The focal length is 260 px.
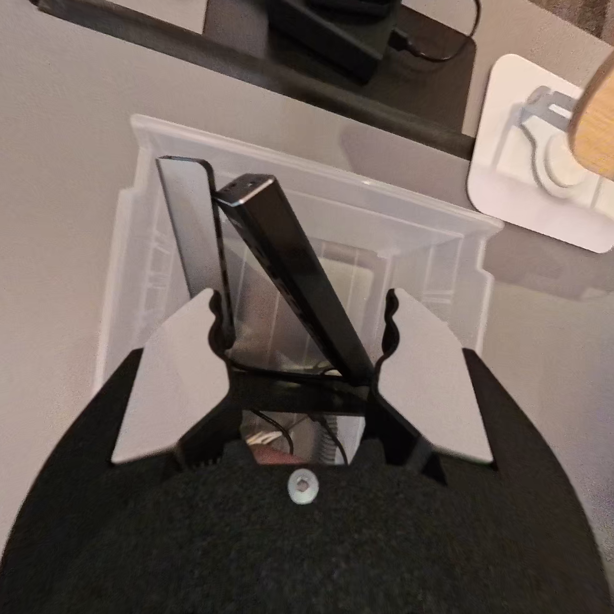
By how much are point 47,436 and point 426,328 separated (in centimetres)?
29.1

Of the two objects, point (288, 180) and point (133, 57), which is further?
point (133, 57)

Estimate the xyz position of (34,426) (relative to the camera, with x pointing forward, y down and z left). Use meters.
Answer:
(0.204, 0.094, 0.215)

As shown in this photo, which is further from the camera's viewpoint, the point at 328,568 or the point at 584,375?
the point at 584,375

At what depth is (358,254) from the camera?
25.2cm

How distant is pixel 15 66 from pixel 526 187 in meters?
0.466

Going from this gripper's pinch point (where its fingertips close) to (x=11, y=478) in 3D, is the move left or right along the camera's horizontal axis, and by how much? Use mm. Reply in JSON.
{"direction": "left", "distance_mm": 231}

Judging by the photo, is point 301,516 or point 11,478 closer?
point 301,516

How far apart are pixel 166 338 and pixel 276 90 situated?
24.4cm

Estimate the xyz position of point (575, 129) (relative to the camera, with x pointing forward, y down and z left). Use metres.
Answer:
(0.145, -0.100, -0.151)

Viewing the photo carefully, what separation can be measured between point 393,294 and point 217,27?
269 millimetres

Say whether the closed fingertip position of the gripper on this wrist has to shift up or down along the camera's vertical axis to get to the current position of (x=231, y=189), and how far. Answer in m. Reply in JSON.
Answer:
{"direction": "up", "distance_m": 0.048}

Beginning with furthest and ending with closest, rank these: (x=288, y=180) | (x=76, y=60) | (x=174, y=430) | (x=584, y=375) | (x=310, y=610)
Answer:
(x=584, y=375)
(x=76, y=60)
(x=288, y=180)
(x=174, y=430)
(x=310, y=610)

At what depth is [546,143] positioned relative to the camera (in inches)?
11.06

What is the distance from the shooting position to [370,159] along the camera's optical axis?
0.249 metres

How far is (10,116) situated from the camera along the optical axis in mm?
187

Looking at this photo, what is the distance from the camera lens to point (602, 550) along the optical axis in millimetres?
354

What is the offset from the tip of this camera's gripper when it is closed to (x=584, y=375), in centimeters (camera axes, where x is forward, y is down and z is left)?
(18.4, 9.7, -35.4)

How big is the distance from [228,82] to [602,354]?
524mm

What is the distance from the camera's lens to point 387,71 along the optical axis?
9.70 inches

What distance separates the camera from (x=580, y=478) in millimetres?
337

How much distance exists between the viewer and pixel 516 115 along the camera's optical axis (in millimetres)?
276

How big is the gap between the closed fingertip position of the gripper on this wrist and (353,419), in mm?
178

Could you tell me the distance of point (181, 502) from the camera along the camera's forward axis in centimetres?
4.7

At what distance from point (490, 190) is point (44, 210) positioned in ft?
1.333

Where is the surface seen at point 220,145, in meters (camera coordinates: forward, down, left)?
(0.124, -0.078, 0.042)

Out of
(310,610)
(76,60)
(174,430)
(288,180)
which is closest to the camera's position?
(310,610)
